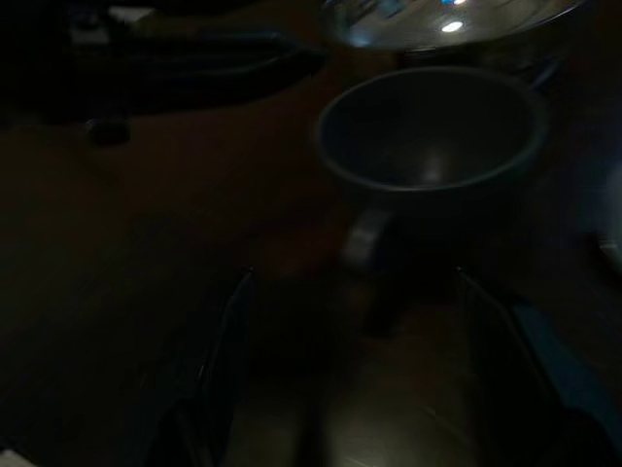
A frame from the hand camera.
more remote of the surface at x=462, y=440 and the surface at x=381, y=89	the surface at x=381, y=89
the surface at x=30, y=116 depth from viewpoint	13 cm
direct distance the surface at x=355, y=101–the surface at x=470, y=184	9 cm
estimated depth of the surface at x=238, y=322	9 cm
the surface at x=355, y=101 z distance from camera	20 cm
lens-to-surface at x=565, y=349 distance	7 cm
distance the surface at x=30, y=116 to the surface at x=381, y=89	15 cm
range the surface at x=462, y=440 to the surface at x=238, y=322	10 cm
